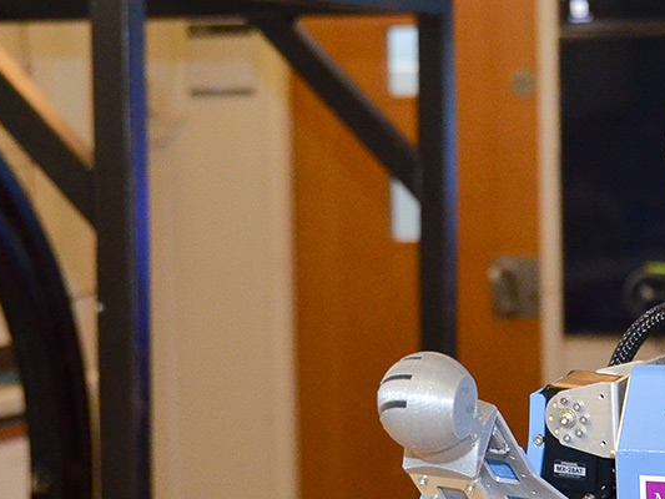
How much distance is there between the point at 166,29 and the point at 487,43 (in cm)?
82

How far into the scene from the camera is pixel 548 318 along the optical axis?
3.28m

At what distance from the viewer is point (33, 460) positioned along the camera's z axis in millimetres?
2112

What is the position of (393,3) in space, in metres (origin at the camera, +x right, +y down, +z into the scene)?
(0.07, -0.30, 1.83)

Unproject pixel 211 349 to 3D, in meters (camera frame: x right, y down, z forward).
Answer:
(-0.29, 0.24, 3.73)

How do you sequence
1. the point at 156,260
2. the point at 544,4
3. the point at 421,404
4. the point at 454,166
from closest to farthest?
the point at 421,404 < the point at 454,166 < the point at 544,4 < the point at 156,260

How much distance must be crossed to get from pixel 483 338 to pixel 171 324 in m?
0.84

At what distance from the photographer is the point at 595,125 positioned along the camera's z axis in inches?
121

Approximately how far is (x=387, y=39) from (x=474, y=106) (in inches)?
10.6

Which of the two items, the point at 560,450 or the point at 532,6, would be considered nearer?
the point at 560,450

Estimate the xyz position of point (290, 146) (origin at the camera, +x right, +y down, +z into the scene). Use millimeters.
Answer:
(-97, -240, 3564)

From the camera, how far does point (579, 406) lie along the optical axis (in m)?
1.31

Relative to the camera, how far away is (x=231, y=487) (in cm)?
375

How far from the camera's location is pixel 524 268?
3296 mm

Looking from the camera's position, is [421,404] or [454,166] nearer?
[421,404]

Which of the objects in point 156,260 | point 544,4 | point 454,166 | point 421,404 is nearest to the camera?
point 421,404

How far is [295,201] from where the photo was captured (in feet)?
11.8

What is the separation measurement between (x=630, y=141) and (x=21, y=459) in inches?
52.0

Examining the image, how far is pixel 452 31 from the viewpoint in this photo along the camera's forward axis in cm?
200

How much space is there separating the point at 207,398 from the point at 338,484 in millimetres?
395

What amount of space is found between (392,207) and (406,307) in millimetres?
230

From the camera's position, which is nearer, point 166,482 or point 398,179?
point 398,179

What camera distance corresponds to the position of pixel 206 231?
12.1 feet
